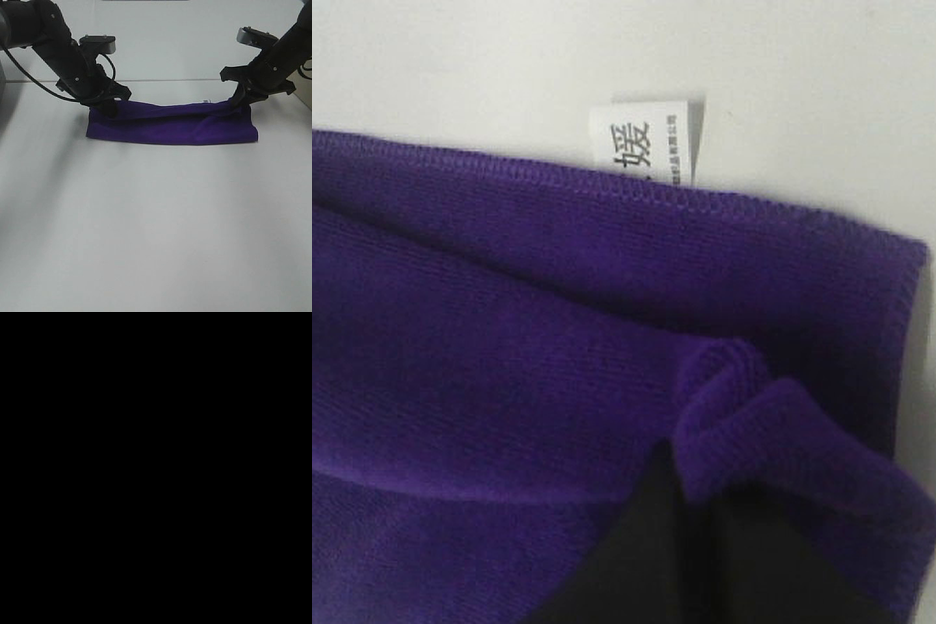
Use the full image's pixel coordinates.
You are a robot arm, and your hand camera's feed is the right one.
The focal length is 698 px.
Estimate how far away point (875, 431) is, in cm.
13.8
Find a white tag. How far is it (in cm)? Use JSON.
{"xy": [648, 140], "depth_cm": 15.4}
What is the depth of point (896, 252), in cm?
13.7
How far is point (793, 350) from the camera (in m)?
0.142
